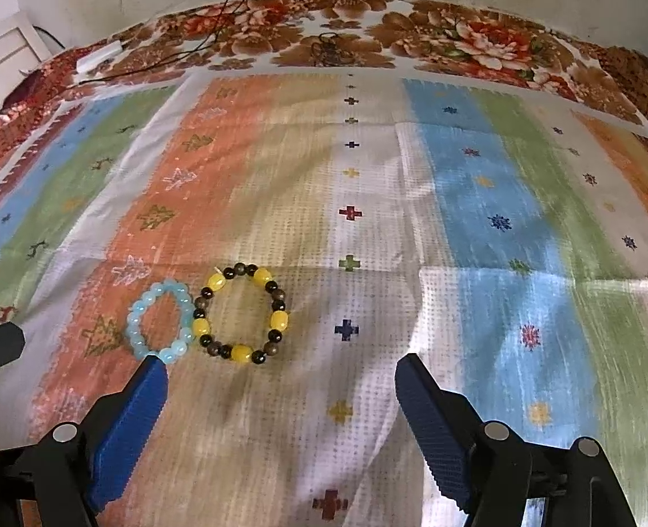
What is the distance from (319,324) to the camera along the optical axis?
23.9cm

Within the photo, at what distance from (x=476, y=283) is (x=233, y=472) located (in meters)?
0.21

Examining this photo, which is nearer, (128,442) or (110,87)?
(128,442)

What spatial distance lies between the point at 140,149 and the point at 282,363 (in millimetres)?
355

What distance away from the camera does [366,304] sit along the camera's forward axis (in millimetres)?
247

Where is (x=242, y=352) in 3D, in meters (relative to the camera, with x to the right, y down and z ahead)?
(-0.053, 0.059, 0.223)

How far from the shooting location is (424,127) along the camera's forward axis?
16.00 inches

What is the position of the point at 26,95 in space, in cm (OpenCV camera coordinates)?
(-79.8, -47.9, 62.1)

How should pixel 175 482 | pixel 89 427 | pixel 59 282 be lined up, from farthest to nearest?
pixel 59 282, pixel 175 482, pixel 89 427

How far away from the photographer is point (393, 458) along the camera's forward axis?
0.595 ft

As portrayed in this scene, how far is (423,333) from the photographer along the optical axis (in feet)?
0.76

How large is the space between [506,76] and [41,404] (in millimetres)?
828

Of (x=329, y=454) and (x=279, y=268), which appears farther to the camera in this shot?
(x=279, y=268)

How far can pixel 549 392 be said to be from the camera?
19.9 cm

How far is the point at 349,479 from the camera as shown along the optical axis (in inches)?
6.87

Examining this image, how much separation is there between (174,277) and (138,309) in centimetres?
4.1

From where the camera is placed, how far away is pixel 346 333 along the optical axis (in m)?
0.23

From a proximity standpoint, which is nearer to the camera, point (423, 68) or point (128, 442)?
point (128, 442)

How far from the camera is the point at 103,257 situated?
286 mm

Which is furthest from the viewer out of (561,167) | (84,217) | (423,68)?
(423,68)

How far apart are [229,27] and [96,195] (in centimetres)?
59.0

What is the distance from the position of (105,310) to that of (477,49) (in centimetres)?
77.9

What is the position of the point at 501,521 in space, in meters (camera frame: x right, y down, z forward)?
(0.036, 0.048, 0.047)
